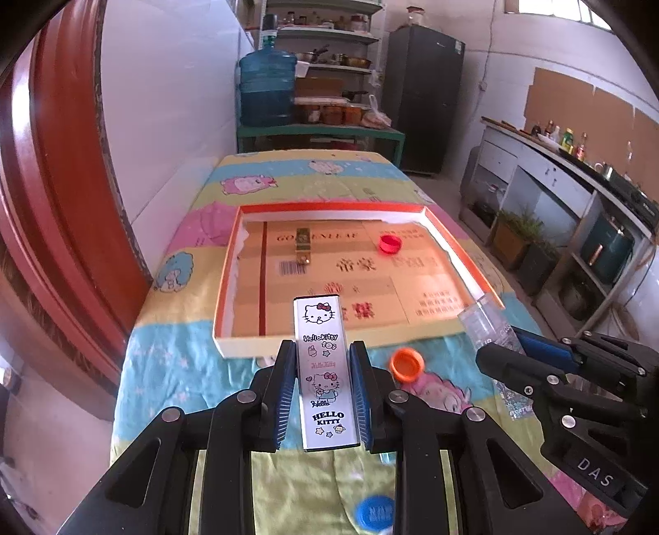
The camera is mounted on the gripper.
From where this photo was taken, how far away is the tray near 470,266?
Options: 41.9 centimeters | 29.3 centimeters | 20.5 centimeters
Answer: 29.3 centimeters
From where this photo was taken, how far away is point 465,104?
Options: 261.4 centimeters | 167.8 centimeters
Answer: 167.8 centimeters
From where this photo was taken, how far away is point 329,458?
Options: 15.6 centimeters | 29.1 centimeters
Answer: 15.6 centimeters
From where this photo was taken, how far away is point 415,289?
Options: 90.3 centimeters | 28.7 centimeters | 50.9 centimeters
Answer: 28.7 centimeters
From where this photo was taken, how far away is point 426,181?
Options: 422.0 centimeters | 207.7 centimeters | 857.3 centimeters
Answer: 207.7 centimeters
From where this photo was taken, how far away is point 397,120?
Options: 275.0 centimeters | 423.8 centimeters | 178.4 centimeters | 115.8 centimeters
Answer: 178.4 centimeters
